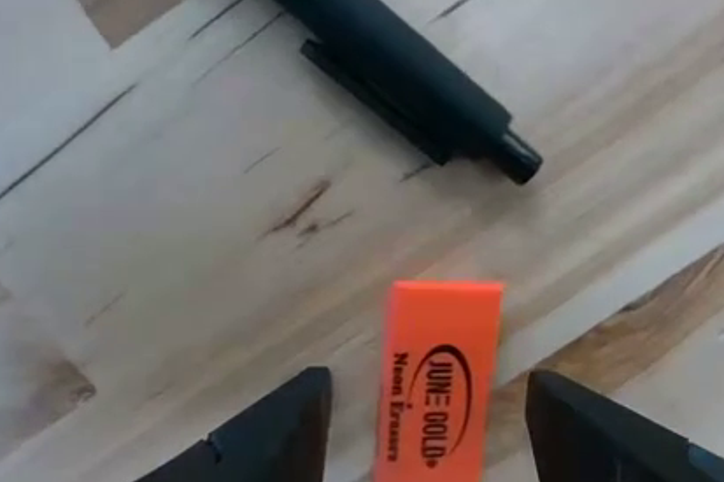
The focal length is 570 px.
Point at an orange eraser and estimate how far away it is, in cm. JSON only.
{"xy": [444, 312], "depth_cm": 9.8}
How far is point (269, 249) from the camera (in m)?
0.097
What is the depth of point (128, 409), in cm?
10.3
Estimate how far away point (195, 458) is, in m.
0.070
